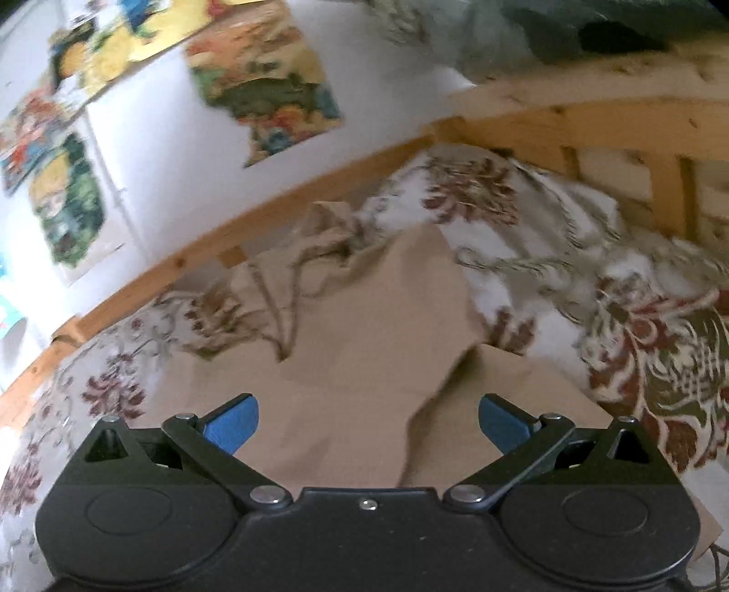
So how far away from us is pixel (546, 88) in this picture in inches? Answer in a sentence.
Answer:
That's 13.6 inches.
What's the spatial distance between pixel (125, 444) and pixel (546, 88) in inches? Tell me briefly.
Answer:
roughly 21.2 inches
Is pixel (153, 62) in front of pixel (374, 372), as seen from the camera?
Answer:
No.
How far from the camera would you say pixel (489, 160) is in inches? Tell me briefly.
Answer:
Roughly 19.4 inches from the viewpoint.
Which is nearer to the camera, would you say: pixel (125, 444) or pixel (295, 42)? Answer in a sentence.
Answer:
Pixel (125, 444) sits closer.
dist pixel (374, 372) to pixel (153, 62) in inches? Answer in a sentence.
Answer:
It comes to 33.0 inches.
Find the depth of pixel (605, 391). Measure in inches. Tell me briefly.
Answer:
About 7.0 inches from the camera.
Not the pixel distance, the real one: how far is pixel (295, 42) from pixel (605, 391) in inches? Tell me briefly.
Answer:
Approximately 32.4 inches.
